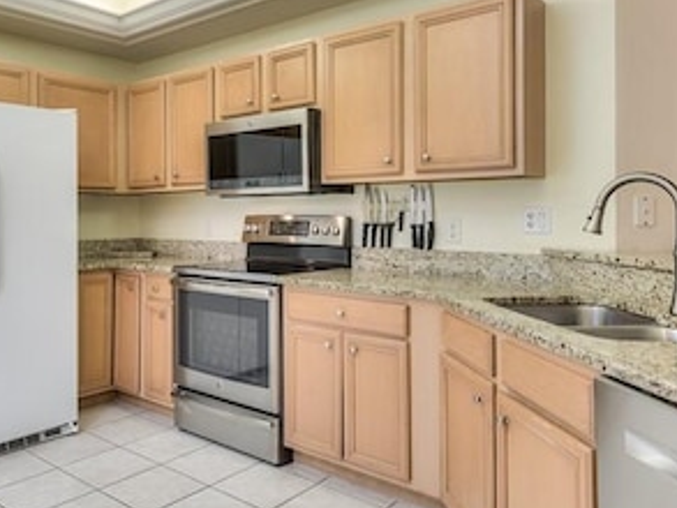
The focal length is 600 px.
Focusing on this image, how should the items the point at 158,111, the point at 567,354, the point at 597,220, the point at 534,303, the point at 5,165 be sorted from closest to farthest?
the point at 567,354, the point at 597,220, the point at 534,303, the point at 5,165, the point at 158,111

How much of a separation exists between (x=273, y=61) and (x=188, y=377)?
185 centimetres

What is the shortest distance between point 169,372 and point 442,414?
5.69ft

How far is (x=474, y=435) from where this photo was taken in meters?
2.18

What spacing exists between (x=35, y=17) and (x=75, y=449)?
2.53 meters

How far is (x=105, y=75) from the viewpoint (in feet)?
14.1

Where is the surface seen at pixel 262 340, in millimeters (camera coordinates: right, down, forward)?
(-406, 429, 3033)

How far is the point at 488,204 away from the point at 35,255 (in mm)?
2353

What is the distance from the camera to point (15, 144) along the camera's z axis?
2.91 meters

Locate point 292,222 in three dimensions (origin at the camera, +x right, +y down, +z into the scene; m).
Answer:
(-0.30, -0.19, 3.57)

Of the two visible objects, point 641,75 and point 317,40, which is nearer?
point 641,75

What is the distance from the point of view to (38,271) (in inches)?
120

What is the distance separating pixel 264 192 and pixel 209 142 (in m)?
0.56

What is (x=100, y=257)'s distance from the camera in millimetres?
4243

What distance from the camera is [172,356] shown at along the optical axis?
11.3 ft

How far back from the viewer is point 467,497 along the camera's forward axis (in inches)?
88.9

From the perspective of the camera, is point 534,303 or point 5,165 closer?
point 534,303

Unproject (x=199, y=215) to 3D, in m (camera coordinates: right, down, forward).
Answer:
(-1.01, -0.28, 4.18)

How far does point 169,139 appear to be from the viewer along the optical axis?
3837 mm

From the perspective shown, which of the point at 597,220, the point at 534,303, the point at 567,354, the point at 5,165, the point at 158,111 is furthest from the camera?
the point at 158,111

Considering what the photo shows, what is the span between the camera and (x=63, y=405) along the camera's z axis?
3.21 metres

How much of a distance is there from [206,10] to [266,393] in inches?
86.7

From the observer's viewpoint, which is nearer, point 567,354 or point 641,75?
point 567,354
